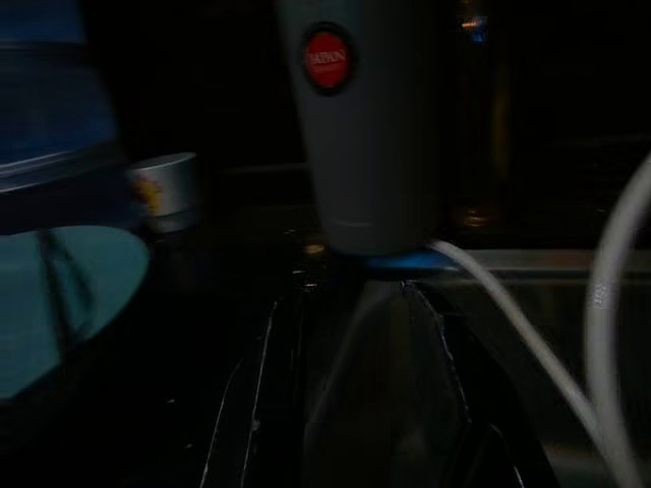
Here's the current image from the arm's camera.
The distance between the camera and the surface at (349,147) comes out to 321 mm.
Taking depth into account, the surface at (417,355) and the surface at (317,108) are 259 mm apart.
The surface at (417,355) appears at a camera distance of 94 mm.
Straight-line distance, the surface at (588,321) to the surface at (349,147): 196 mm.
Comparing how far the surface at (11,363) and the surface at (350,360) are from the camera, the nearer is the surface at (11,363).
